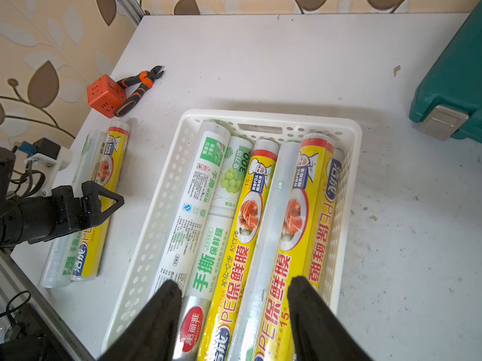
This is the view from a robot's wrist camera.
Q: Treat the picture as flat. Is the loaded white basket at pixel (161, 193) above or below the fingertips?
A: above
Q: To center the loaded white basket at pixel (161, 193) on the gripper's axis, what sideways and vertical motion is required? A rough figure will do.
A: 11 cm left, 7 cm down
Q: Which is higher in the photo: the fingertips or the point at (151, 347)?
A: the fingertips
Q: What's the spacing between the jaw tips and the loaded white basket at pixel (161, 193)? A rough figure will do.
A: 24 cm
